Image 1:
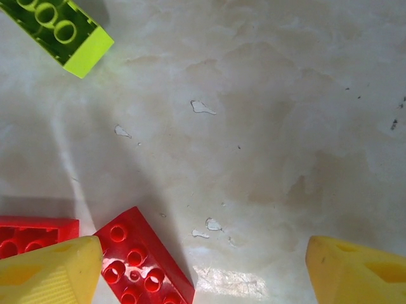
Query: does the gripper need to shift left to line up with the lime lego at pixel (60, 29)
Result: yes
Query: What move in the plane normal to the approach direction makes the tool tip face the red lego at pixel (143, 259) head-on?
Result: left 0.032 m and down 0.035 m
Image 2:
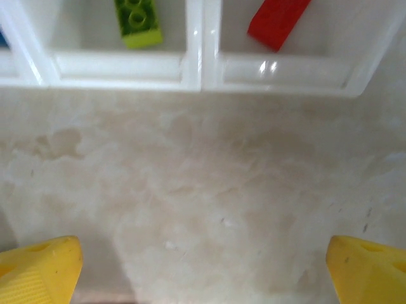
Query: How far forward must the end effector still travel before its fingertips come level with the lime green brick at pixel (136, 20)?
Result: 0.162 m
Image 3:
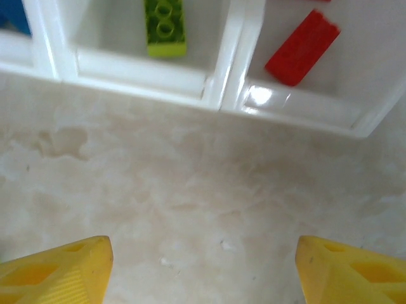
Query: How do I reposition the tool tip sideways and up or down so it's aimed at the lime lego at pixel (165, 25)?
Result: left 0.031 m and up 0.079 m
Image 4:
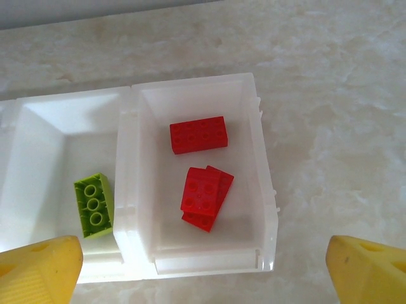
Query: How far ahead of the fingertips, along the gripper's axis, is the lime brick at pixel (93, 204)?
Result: 0.151 m
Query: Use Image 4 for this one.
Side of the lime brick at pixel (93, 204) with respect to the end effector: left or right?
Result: left
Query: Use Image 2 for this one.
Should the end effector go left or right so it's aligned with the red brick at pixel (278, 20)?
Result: right
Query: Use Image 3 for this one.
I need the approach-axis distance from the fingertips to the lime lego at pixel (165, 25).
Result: 0.157 m
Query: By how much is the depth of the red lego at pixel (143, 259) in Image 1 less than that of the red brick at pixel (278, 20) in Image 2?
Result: 0.063 m
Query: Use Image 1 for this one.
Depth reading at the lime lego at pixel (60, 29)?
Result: 0.141 m
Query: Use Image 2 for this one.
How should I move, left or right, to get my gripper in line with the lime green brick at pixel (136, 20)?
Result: left
